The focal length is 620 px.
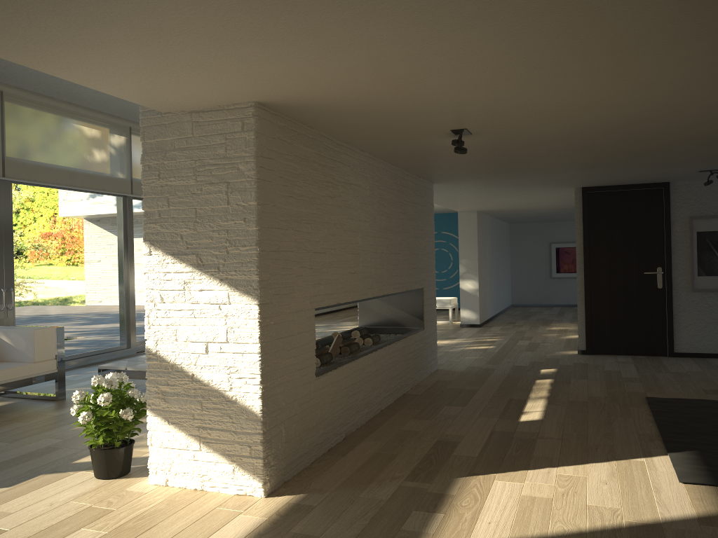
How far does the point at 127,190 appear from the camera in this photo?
7995 millimetres

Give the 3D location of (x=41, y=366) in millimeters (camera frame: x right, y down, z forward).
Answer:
(-2686, 890, 5265)

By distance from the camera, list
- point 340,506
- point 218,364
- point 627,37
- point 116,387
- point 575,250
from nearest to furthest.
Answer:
point 627,37, point 340,506, point 218,364, point 116,387, point 575,250

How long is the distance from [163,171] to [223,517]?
174cm

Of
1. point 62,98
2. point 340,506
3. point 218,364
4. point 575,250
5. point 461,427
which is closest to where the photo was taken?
point 340,506

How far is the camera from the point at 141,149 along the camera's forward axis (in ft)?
27.1

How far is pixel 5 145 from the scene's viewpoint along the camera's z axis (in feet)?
20.8

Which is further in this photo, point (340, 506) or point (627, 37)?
point (340, 506)

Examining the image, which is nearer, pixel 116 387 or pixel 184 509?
pixel 184 509

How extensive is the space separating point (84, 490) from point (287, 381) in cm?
118

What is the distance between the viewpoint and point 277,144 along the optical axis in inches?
128

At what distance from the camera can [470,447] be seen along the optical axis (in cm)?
380

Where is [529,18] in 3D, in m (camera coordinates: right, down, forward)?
(0.57, -0.81, 2.08)

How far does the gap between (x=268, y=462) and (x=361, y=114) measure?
6.19 feet

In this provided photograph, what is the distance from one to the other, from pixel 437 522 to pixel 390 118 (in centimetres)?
210

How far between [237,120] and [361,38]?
1065 mm

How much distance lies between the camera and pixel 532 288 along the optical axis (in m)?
14.4

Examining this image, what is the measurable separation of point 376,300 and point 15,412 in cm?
331

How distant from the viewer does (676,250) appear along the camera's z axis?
6899 mm

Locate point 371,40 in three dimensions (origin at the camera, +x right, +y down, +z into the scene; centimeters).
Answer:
(4, -80, 225)

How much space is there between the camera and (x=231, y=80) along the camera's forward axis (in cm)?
270

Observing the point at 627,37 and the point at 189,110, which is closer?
the point at 627,37

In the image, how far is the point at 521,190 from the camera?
294 inches
